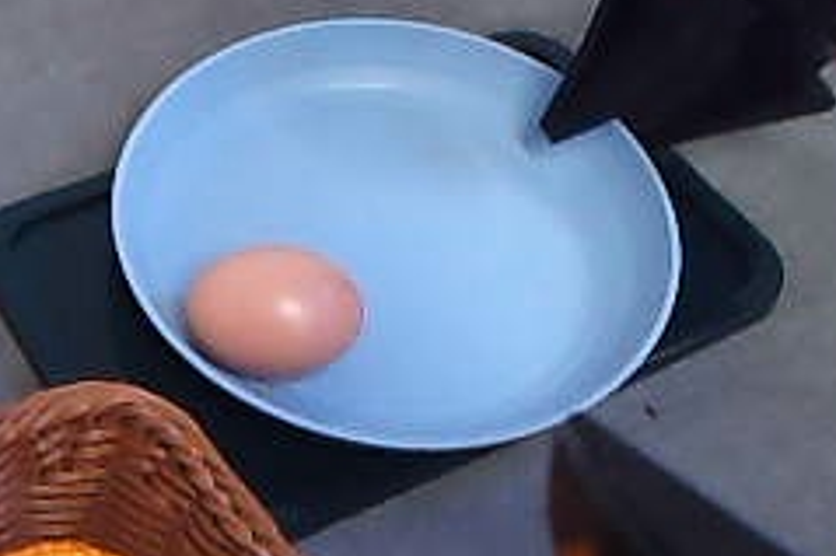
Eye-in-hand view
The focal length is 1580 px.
Would you be wrong to say the egg at (274,312) is in neither the centre nor the left of the picture?
Answer:
yes
In a largest-first ranking, would it be wrong to place the egg at (274,312) behind the plate at (515,257)?
Answer:
no
If you wanted to hide one of these under the other, which would go underneath, the egg at (274,312) or the plate at (515,257)?
Answer:
the egg
